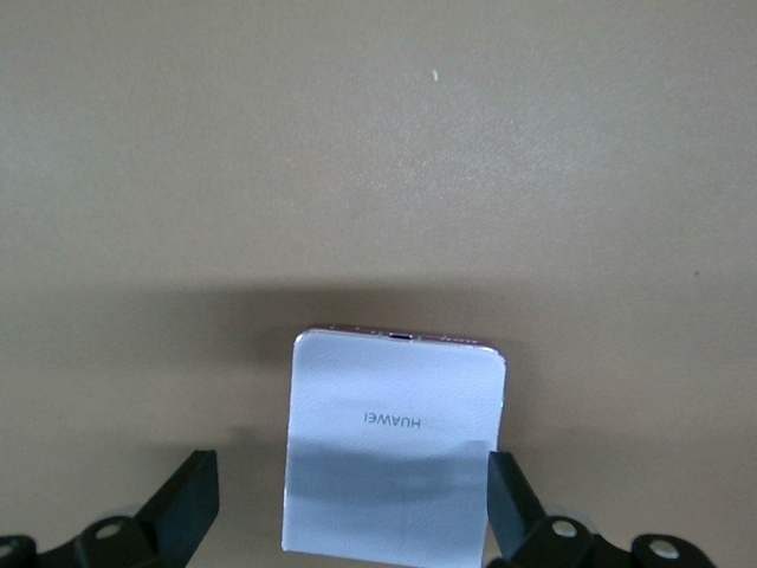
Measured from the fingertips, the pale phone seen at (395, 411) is 1.0 inches away.
